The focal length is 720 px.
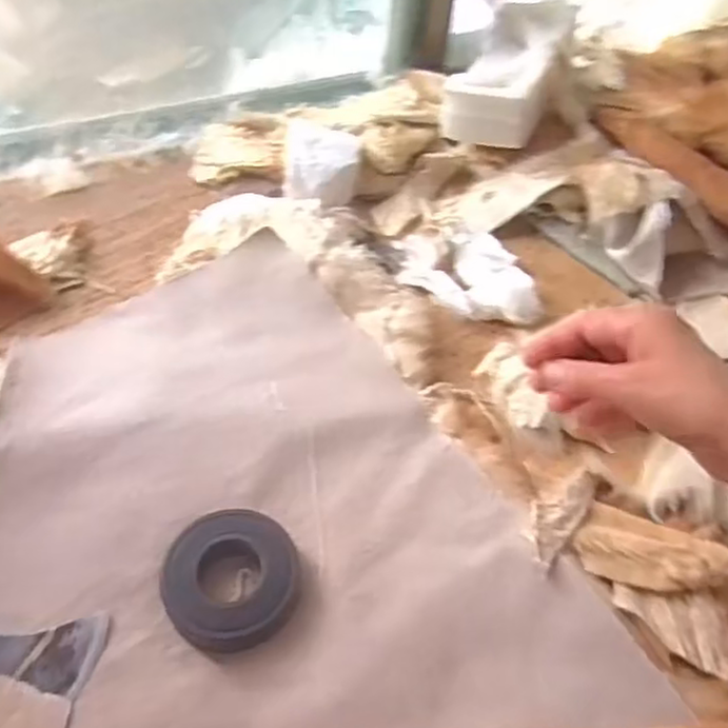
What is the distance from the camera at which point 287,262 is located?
25.45 inches

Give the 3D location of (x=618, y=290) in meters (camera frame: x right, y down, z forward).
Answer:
(0.249, -0.072, 0.698)

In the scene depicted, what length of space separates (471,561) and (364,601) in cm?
7.8

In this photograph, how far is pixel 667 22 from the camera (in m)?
0.87

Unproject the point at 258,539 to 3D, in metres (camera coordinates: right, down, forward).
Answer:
(-0.070, 0.116, 0.484)

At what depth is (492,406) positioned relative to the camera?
59.7cm

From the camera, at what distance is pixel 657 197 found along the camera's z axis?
2.166ft

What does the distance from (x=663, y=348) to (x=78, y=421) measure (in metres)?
0.40

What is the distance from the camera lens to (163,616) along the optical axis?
471 millimetres

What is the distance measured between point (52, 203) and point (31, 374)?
0.23 m

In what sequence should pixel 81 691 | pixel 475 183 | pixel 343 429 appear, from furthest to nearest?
pixel 475 183 → pixel 343 429 → pixel 81 691

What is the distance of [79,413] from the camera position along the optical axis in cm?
53.2

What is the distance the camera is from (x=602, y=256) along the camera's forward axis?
27.82 inches

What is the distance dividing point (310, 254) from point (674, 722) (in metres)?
0.45

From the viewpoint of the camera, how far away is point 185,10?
1.87m

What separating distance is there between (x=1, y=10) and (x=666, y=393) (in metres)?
1.82

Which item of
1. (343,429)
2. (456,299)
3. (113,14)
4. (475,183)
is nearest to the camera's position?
(343,429)

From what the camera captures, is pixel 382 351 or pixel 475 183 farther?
pixel 475 183

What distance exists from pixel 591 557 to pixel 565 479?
2.42 inches

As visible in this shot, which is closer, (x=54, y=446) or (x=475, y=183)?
(x=54, y=446)

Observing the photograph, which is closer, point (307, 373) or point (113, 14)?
point (307, 373)

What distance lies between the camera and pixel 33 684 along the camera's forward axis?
1.430ft

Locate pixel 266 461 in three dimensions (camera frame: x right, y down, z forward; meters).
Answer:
(-0.073, 0.073, 0.541)
